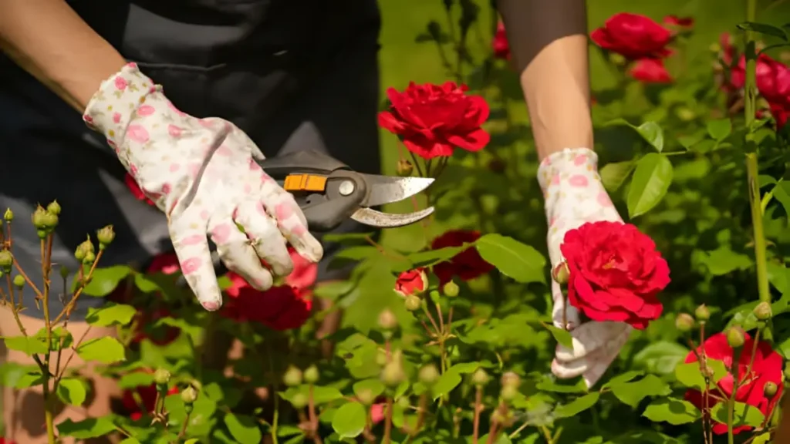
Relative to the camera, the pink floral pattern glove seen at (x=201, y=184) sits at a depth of 88 centimetres.
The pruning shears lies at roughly 87 centimetres from the camera.
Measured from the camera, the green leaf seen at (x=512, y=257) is 90 centimetres away.
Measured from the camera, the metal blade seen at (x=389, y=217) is 88 centimetres away.
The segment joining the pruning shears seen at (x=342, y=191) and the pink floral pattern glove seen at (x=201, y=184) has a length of 11 centimetres.
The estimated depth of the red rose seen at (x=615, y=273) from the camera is 80 centimetres.
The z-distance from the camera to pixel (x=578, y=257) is 81 centimetres.
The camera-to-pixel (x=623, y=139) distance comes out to 120 centimetres.
